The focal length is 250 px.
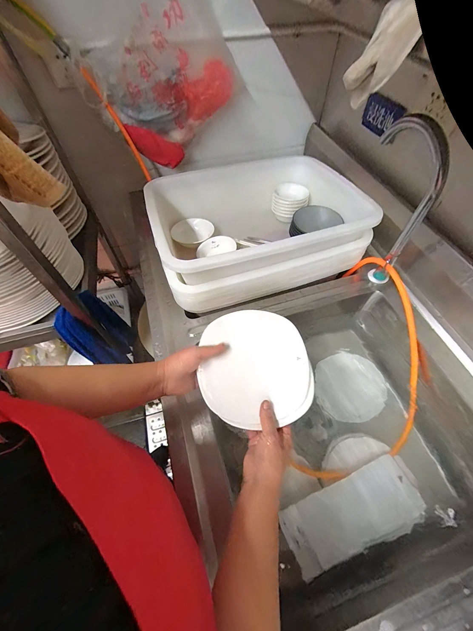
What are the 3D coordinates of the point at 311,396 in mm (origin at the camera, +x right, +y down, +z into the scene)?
(129, 140, 435)

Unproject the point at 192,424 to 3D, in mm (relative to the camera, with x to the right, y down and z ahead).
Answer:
(-87, 215, 499)

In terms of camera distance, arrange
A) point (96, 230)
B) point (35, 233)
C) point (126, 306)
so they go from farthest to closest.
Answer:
point (126, 306) > point (96, 230) > point (35, 233)

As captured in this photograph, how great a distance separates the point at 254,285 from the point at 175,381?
0.937 feet

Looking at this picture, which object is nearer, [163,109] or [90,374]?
[90,374]

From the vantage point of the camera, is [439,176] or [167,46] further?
[167,46]

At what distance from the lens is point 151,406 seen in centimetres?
124.7

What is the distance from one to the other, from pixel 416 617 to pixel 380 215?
0.69 meters

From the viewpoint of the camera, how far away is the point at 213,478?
0.46m

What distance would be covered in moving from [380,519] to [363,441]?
0.481ft

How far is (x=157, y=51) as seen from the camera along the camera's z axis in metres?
0.62

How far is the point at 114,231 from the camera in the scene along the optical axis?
3.427 ft

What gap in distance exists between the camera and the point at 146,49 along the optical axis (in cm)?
61.8

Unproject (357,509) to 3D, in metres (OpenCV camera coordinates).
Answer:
(0.253, 0.405, 0.527)

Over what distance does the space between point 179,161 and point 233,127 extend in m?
0.21

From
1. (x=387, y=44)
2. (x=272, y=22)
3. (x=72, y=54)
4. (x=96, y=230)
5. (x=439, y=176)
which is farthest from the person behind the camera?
(x=96, y=230)

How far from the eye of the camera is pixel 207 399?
0.42m

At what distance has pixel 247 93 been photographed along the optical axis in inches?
30.26

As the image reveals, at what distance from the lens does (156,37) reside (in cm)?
61.6

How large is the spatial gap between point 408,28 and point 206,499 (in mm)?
673

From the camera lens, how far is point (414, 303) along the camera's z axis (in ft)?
2.02

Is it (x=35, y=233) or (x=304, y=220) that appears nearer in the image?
(x=35, y=233)

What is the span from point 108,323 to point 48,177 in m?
0.41
